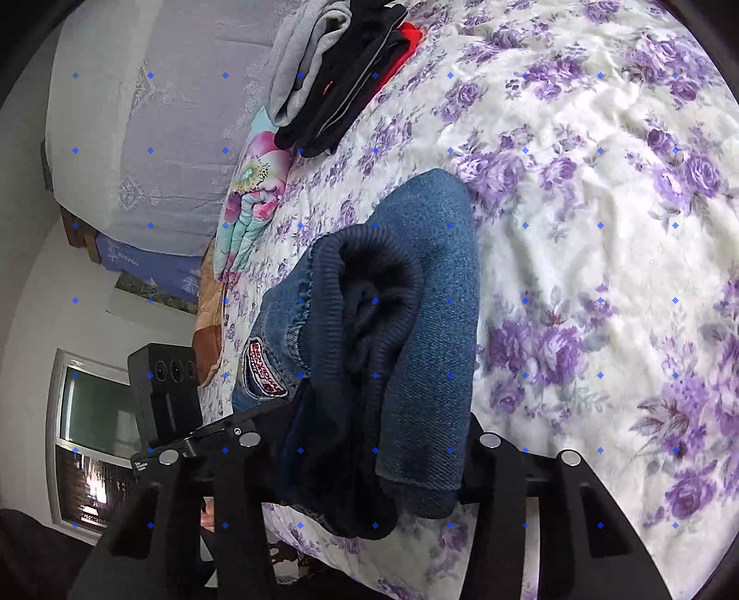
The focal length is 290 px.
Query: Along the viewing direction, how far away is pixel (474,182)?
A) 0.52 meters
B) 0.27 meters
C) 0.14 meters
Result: C
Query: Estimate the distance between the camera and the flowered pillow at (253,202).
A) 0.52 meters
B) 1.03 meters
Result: A
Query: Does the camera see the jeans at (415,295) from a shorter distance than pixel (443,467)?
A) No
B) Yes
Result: A
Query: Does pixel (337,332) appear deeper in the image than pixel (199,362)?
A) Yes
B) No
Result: B
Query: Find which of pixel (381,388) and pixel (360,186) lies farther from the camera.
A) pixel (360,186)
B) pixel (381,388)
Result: A
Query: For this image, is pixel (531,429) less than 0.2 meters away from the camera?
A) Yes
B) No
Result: A
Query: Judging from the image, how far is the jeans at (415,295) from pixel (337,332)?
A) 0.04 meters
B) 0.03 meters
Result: B
